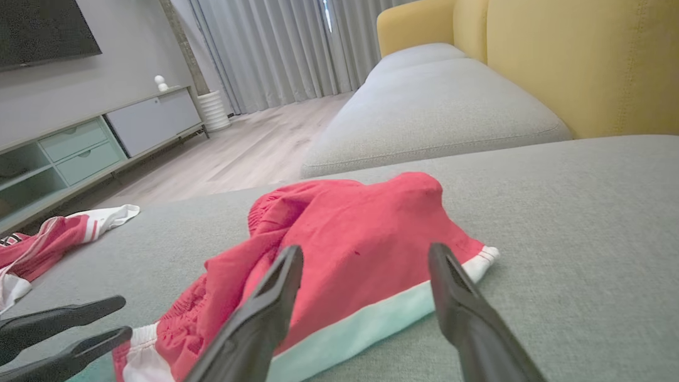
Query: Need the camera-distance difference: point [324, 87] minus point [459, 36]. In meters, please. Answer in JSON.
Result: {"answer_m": 1.70}
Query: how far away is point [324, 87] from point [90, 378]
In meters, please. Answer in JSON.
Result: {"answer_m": 3.82}
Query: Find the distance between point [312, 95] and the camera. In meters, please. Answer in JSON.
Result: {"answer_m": 3.87}
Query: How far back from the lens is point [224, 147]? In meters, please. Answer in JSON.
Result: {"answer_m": 2.66}
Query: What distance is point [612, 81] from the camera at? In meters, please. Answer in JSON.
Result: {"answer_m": 0.48}
